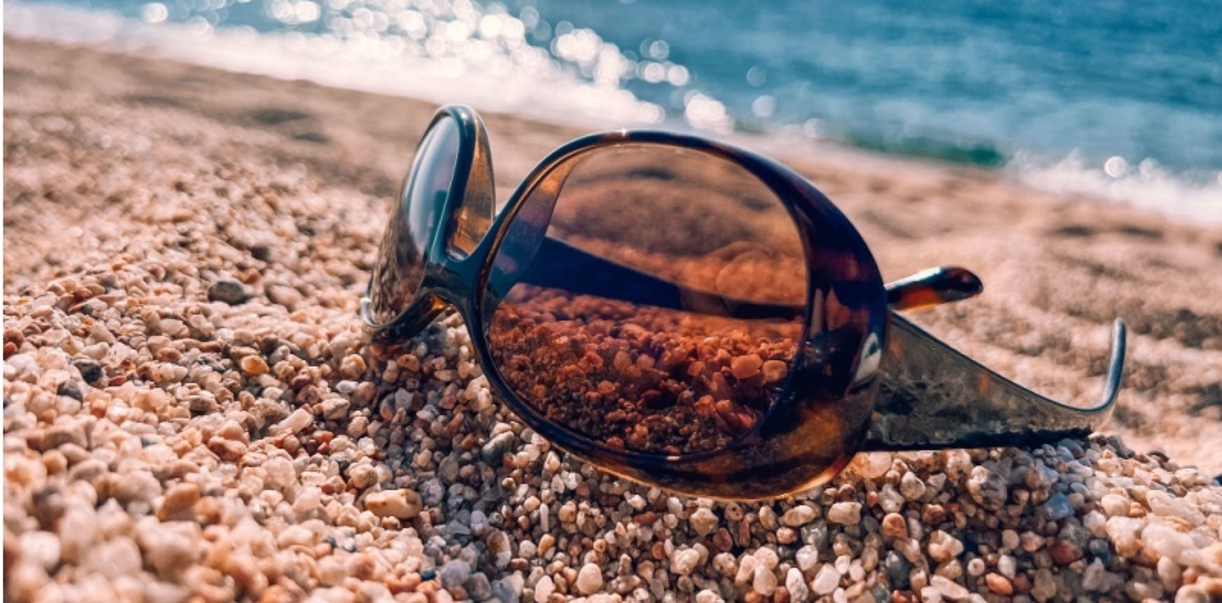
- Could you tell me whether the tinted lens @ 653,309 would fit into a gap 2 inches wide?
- Nope.
